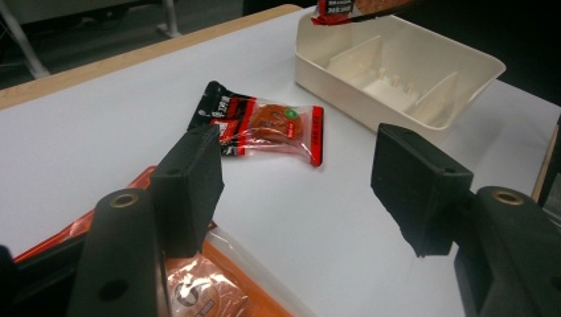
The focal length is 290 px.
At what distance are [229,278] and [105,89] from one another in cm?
31.0

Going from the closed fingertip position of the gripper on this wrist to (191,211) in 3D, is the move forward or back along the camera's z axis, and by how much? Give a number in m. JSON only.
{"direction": "back", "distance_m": 0.032}

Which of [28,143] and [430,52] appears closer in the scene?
[28,143]

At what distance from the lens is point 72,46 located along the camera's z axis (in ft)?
5.501

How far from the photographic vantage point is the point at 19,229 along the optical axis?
0.778ft

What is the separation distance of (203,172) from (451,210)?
0.231 ft

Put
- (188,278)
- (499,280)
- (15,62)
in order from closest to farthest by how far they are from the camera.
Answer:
(499,280), (188,278), (15,62)

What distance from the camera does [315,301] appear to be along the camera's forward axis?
0.735ft

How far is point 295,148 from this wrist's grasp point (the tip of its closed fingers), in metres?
0.216

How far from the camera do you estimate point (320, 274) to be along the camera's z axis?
239 millimetres

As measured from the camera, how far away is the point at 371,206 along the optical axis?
29.3 cm

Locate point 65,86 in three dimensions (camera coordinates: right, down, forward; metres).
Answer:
(-0.288, -0.097, 0.381)

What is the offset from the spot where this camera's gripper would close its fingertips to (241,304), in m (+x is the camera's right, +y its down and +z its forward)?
(-0.033, 0.110, 0.098)

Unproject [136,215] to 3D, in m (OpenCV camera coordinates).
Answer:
(-0.033, 0.013, 0.066)

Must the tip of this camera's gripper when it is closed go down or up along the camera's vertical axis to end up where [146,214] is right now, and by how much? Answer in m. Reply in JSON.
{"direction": "down", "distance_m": 0.018}

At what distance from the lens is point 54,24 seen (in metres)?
1.746

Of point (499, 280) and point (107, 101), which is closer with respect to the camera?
point (499, 280)

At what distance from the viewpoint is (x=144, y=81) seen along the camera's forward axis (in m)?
0.398

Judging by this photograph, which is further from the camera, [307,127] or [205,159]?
[307,127]

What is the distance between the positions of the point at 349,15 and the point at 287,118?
0.470 ft

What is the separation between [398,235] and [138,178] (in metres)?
0.251

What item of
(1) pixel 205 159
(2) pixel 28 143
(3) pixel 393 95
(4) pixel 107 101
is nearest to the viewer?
(1) pixel 205 159

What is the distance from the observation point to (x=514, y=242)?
5.7cm

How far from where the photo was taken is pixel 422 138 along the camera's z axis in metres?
0.094

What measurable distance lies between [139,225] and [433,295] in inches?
10.06

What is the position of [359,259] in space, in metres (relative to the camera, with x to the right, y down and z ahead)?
(0.069, 0.089, 0.252)

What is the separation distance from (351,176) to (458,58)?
0.224 metres
